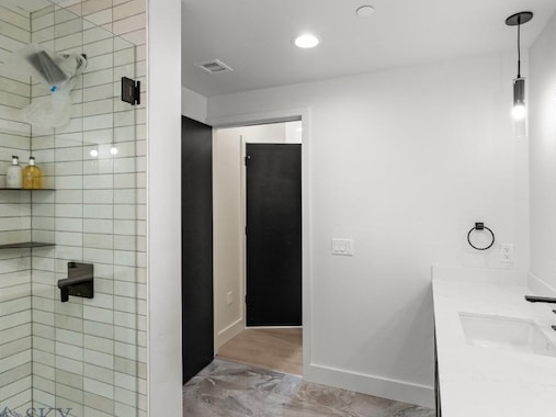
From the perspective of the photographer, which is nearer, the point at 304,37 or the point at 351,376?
the point at 304,37

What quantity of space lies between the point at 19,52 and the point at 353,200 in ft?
6.80

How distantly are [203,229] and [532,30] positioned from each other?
2.66m

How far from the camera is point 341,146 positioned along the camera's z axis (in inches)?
101

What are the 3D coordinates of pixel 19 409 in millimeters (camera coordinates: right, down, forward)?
(-1247, 972, 1664)

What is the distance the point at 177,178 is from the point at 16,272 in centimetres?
90

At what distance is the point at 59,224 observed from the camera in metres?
1.63

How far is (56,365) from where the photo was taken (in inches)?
65.7

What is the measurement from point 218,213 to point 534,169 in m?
2.52

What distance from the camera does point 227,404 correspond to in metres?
2.39

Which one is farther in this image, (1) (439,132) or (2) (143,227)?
(1) (439,132)

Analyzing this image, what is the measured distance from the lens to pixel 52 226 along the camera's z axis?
5.39ft

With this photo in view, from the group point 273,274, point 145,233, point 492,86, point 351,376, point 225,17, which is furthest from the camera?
point 273,274

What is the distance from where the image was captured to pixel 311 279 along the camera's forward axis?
8.77ft

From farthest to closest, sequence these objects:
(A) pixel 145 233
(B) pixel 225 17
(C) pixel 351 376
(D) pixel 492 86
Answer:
(C) pixel 351 376
(D) pixel 492 86
(B) pixel 225 17
(A) pixel 145 233

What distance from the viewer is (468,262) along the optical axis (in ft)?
7.19

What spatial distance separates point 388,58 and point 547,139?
1.06m

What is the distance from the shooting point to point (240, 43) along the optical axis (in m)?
2.07

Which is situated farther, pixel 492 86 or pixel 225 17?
pixel 492 86

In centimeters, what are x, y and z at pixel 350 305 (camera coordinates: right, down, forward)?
(55, 74, 254)

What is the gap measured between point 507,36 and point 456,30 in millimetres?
327

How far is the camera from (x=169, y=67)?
1.56 m

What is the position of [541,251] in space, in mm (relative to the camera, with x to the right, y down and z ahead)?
(1480, 243, 1842)
